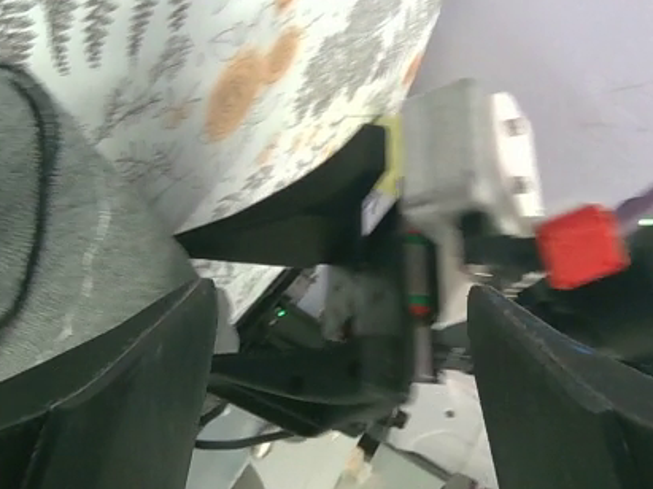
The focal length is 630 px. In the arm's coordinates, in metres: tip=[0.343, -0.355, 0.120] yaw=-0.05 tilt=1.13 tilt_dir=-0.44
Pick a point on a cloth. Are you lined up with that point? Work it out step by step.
Cloth: at (5, 246)
Spot straight below the gripper: (91, 169)
Error right in the picture ≈ -0.027 m
Error up in the picture ≈ 0.009 m (as if seen from straight overhead; perspective puts the point's pixel below the landing spot)
Picture right, in the arm's axes = (cos(yaw), sin(yaw)) = (cos(-0.05), sin(-0.05)) = (0.999, -0.050)
Picture up, in the arm's axes = (-sin(yaw), cos(yaw)) = (0.050, 0.999)
Move = error right * picture right + error up * picture up = -0.027 * (0.999, -0.050) + 0.009 * (0.050, 0.999) = (-0.027, 0.010) m
New position = tip + move = (0.343, -0.355) + (-0.027, 0.010) = (0.316, -0.345) m
Distance to move = sqrt((-0.027)^2 + 0.010^2) = 0.029 m
Lined up (within 0.02 m)? 0.029 >= 0.02, so no
